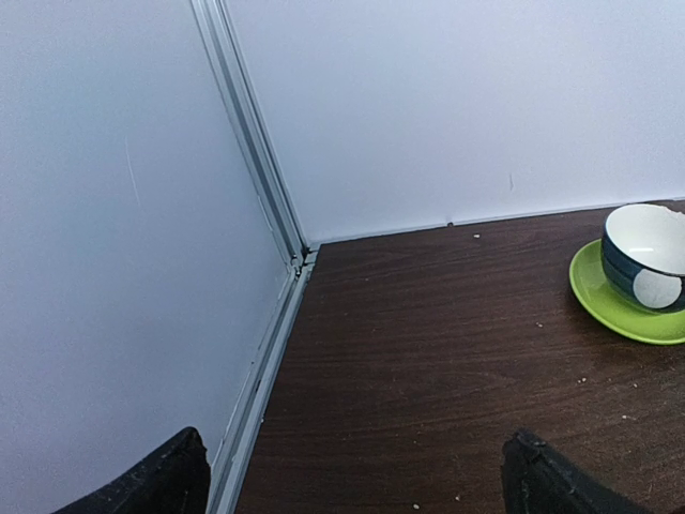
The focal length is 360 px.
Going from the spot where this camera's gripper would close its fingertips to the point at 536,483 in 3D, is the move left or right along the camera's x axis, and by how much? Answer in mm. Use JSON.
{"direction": "right", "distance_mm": 45}

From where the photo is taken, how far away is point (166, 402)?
22.2 centimetres

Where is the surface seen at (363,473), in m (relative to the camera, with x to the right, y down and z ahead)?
(0.008, 0.138, 0.215)

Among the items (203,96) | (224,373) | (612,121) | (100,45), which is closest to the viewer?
(100,45)

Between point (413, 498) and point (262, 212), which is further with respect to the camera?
point (262, 212)

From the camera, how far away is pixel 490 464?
0.645ft

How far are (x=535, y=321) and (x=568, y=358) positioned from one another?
4.9 cm

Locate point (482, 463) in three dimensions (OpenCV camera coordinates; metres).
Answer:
(0.084, 0.126, 0.199)

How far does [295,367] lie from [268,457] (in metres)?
0.090

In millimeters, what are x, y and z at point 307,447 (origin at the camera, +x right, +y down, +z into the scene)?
(-32, 131, 240)

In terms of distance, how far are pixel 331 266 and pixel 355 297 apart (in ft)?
0.248

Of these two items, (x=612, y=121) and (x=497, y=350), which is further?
(x=612, y=121)

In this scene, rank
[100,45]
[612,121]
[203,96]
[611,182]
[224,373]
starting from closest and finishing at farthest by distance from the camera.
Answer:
[100,45] → [224,373] → [203,96] → [612,121] → [611,182]

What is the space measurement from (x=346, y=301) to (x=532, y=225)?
0.808 ft

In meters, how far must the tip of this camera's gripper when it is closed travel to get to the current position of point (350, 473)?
0.150

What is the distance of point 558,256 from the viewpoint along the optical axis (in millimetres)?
344

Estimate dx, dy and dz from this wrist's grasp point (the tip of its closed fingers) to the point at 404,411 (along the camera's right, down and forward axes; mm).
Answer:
(37, 53, 156)

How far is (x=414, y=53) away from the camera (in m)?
0.353

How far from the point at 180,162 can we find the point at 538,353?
0.344 metres

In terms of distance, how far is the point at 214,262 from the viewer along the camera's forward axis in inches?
12.56

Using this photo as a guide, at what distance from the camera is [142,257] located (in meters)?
0.230

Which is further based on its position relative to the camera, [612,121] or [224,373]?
[612,121]

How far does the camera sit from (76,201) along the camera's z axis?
0.176m

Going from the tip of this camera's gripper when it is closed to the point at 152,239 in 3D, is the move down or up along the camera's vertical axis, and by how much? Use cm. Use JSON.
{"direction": "up", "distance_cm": 7.4}

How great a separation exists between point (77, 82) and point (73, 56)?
0.021m

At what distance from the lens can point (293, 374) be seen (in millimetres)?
306

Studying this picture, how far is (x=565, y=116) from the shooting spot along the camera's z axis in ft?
1.195
